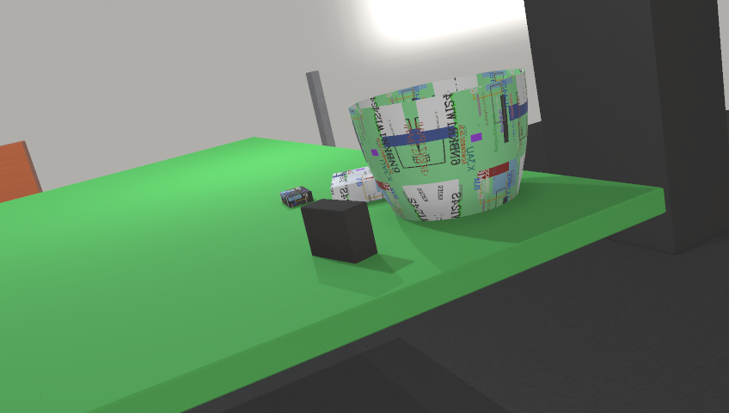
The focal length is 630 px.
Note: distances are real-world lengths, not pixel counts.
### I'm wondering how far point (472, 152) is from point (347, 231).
Around 6.7 inches

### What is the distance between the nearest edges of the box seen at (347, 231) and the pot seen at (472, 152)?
Around 3.1 inches

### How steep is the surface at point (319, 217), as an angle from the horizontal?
Around 90 deg

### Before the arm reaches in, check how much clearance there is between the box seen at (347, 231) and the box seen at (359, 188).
Around 7.2 inches

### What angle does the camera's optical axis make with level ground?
Around 14 deg

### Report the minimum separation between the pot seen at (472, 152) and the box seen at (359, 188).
Around 1.3 inches

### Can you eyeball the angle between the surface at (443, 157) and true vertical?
Around 11 deg

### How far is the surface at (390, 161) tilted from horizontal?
Around 79 deg

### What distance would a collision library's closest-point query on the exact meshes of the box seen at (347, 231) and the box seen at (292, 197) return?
Around 10.4 inches

